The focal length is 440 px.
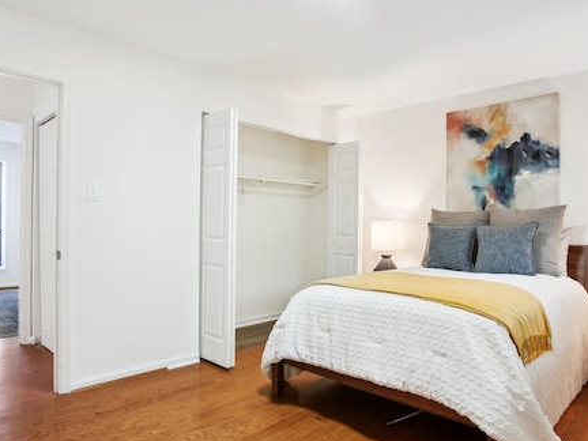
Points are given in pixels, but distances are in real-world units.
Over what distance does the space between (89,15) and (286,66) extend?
56.5 inches

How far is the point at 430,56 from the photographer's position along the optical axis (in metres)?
3.30

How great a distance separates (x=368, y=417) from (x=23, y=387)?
229 cm

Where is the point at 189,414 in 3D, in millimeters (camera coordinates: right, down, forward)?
(-599, 1122, 2503)

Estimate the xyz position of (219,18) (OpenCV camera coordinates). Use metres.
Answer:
(-0.45, -1.24, 2.75)

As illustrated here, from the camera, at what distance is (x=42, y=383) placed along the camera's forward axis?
302 cm

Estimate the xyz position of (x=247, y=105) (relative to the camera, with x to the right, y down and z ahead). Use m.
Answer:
(-0.42, -1.02, 3.95)

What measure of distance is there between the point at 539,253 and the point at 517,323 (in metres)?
1.45

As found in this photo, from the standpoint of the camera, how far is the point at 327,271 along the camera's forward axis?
4877mm

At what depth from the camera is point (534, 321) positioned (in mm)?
2154

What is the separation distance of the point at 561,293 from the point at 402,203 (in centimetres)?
207

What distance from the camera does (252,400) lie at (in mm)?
2704

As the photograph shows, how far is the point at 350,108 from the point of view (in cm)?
476

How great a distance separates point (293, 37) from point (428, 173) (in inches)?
81.7

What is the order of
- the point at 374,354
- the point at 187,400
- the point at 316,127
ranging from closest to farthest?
the point at 374,354 → the point at 187,400 → the point at 316,127

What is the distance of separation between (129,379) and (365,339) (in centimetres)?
179

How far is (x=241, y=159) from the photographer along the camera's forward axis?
469cm

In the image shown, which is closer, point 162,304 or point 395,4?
point 395,4

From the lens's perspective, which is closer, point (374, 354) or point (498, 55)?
point (374, 354)

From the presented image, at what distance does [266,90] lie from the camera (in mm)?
4117

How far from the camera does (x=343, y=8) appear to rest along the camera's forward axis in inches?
102

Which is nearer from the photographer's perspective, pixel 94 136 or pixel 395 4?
pixel 395 4

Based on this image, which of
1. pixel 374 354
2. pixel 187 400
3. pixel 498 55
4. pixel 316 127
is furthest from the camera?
pixel 316 127
